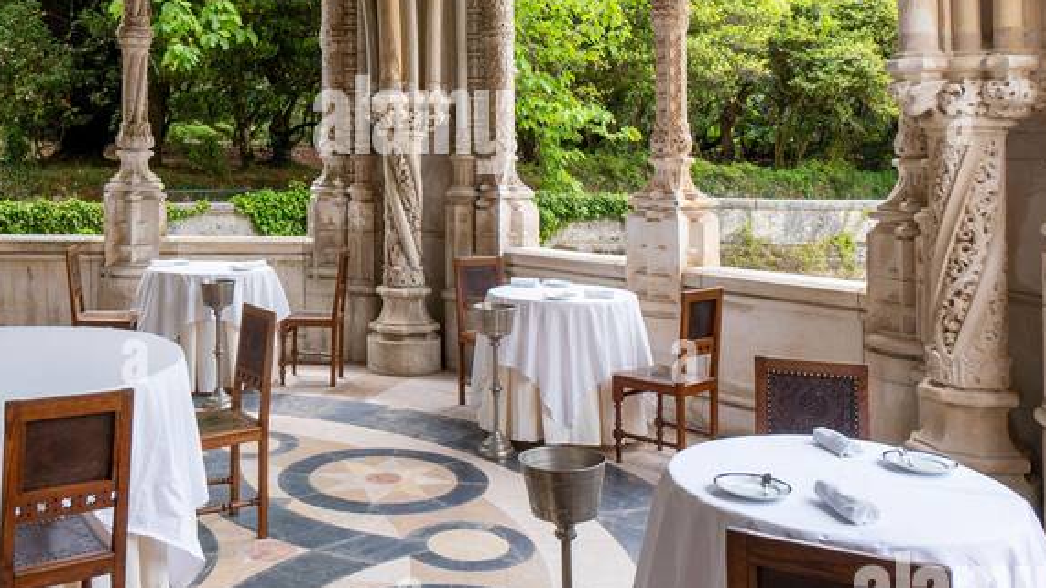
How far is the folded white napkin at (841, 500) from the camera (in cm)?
227.7
